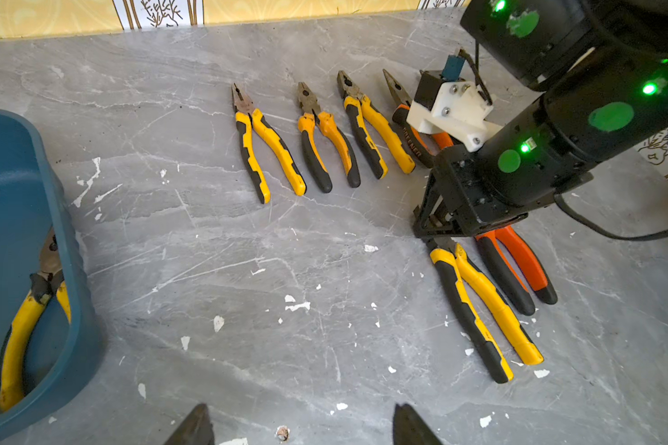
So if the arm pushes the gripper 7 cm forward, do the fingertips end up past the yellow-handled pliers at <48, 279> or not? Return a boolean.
False

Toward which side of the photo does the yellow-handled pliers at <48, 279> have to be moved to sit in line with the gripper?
right

